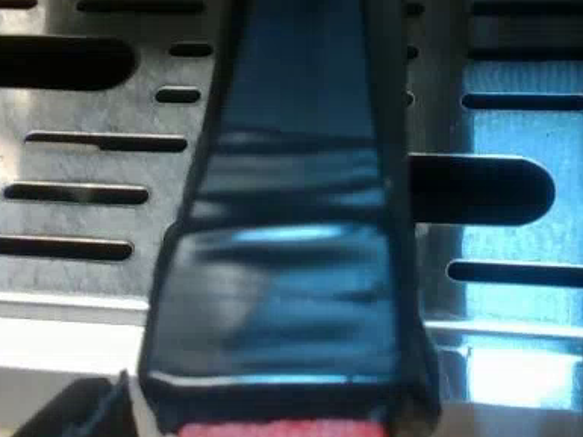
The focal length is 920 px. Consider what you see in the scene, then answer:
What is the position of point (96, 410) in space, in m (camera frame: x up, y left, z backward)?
(-0.021, 0.022, -0.104)

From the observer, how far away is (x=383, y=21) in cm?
10.8

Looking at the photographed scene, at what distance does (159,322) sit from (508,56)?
6.48 inches

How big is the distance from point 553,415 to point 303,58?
4.39 inches

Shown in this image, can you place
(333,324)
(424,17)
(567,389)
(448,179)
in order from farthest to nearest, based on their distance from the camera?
(424,17) → (448,179) → (567,389) → (333,324)

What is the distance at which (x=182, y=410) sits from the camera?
85mm

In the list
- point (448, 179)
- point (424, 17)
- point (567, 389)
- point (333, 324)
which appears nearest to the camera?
point (333, 324)

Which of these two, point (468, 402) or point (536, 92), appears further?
point (536, 92)

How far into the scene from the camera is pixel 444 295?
19.6 cm

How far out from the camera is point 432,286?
7.78 inches

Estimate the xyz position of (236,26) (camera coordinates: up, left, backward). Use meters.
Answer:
(0.022, 0.006, -0.109)

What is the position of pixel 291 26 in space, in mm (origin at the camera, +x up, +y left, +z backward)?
(22, 0, -106)

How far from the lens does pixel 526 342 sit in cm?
18.8

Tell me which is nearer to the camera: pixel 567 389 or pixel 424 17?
pixel 567 389

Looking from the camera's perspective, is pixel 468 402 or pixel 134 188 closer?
pixel 468 402

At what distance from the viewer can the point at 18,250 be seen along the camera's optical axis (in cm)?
22.2

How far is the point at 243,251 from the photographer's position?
0.299 ft

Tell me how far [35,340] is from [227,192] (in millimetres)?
129

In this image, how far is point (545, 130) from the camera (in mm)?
216

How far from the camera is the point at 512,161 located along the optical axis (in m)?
0.213

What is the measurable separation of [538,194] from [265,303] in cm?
13.7
